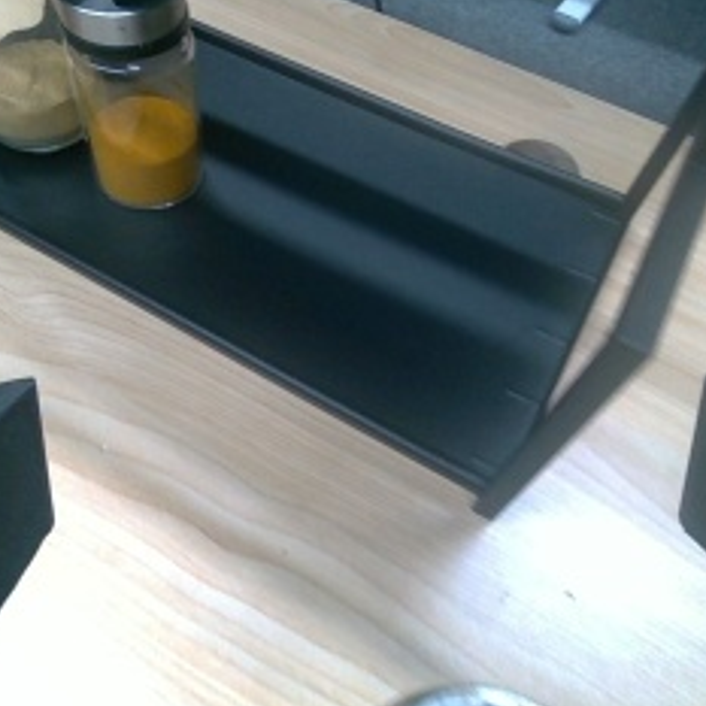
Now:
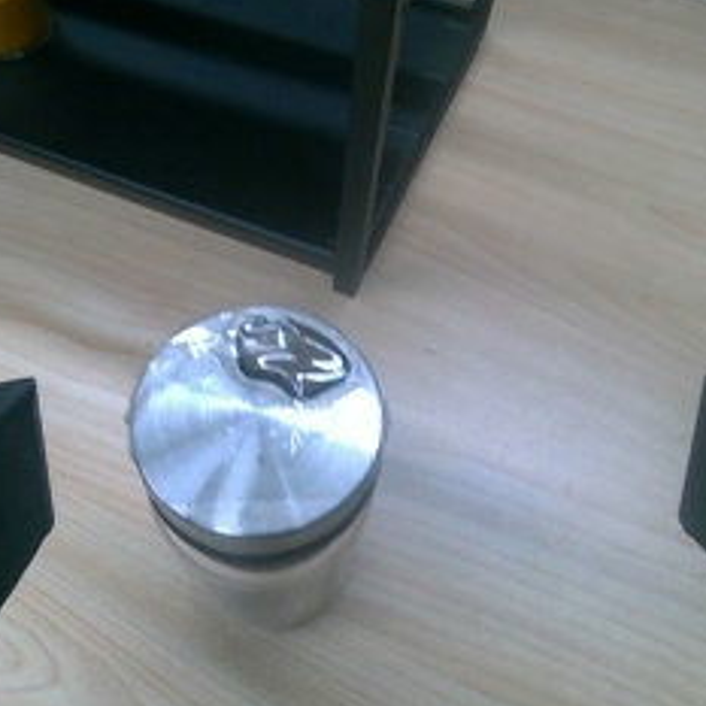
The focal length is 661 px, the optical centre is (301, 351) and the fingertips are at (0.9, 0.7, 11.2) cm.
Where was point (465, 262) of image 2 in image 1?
[607, 491]
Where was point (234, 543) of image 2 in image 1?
out of view
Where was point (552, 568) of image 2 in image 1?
out of view
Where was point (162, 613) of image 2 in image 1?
out of view
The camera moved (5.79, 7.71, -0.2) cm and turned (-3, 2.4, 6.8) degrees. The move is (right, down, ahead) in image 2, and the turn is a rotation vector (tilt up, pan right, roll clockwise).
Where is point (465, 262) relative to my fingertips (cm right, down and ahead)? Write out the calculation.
In image 1: (607, 491)
Lens distortion: small
Corrected for the turn = (607, 491) rotated by (3, -2.4, -6.8) degrees = (584, 419)
Parallax in y = 419 - 262 = 157 px
Pixels from centre = 419 - 351 = 68 px
Depth = (focal length · move down - pixels from centre · move ahead) / parallax = (661 · 7.71 - 68 · (-0.2)) / 157 = (5096.31 - (-13.6)) / 157 = 5109.91 / 157 = 32.5 cm
Right of the camera = (x - centre x) · depth / focal length = (465 - 301) · 32.5 / 661 = 8.1 cm
Down from the camera = (y - centre y) · depth / focal length = (262 - 351) · 32.5 / 661 = -4.4 cm
From the fingertips = (right, down, depth) - fingertips = (8.1, -4.4, 32.5) - (0.9, 0.7, 11.2) = (7.2, -5.1, 21.3) cm
Is that point where the fingertips would close? no
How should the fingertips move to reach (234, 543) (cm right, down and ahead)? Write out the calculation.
In image 1: out of view, so can't triangulate
Estimated depth ≈ 14.9 cm
Right of the camera = (x - centre x) · depth / focal length = (234 - 301) · 14.9 / 661 = -1.5 cm
Down from the camera = (y - centre y) · depth / focal length = (543 - 351) · 14.9 / 661 = 4.3 cm
From the fingertips = (right, down, depth) - fingertips = (-1.5, 4.3, 14.9) - (0.9, 0.7, 11.2) = (-2.4, 3.6, 3.7) cm
Is that point where the fingertips would close? no
